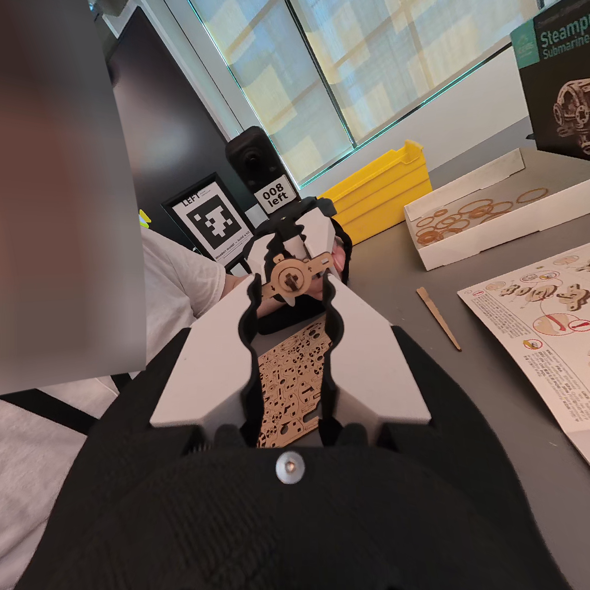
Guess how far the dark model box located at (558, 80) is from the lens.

25.3 centimeters

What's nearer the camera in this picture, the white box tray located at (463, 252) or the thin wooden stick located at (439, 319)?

the thin wooden stick

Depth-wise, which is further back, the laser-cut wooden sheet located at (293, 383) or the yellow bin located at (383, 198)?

the yellow bin

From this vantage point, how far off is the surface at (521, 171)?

37.1 centimeters

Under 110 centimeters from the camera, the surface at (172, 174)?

no

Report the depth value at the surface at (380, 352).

8.2 centimeters

